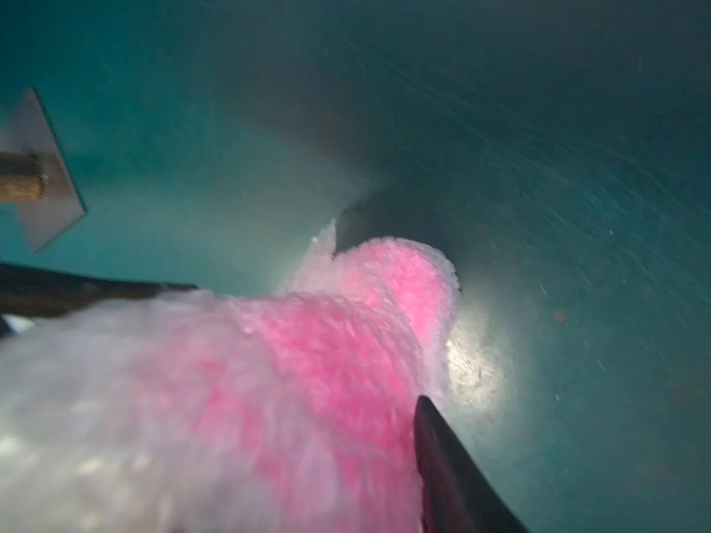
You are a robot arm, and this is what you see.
3D distance between the surface at 502,132 and the surface at 503,470: 8.4 inches
depth at the surface at 522,257: 7.4 inches
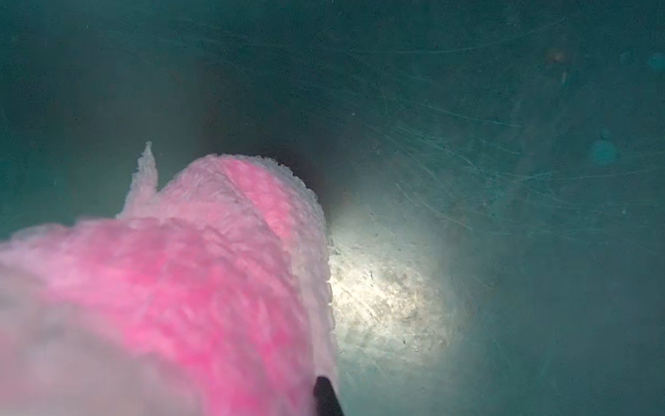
3D distance between the surface at 231,89 and the surface at 431,374: 8.9 inches
depth at the surface at 390,243: 9.6 inches
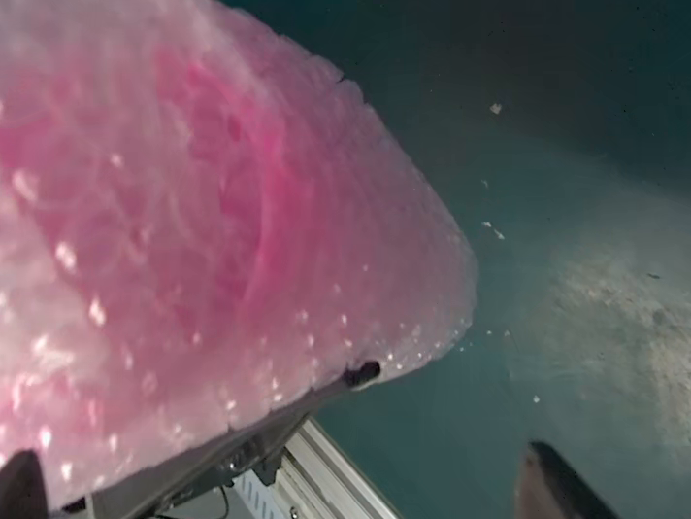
3D distance between the surface at 287,498 and the surface at 571,57: 15.1 inches
depth at the surface at 566,453: 14.0 inches
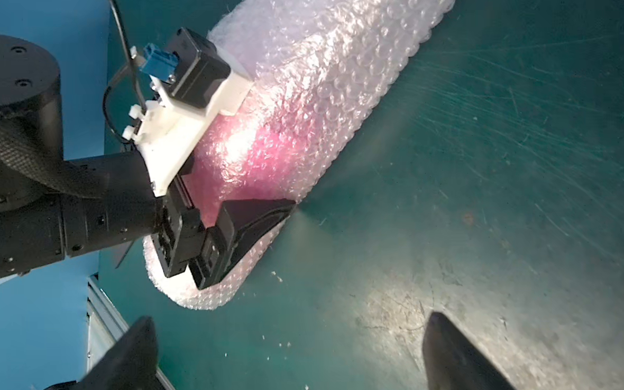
3D distance between the surface at 484,21 and the surface at 492,183: 3.2 inches
depth at the surface at 484,21: 7.7 inches
